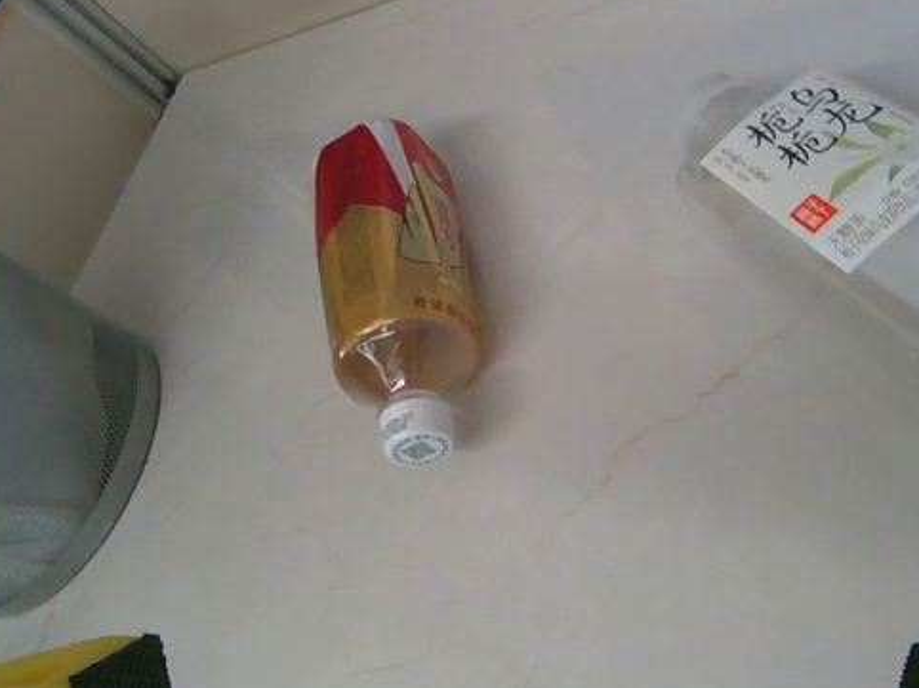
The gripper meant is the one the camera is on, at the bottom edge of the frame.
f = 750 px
(1) In the left-right direction, how far is the white label from the fingers? Give it in inches. Round it.
Solution: 4 inches to the right
(2) How much approach distance remains between the fingertips and the white label? Give it in inches. Round it.
Solution: 8 inches
(3) which way to nudge the arm for the bottle at (393,262), left or right
Solution: left
(4) How far does the hand need to go straight ahead to be even with the bottle at (393,262)? Give it in inches. Round it.
Solution: 10 inches
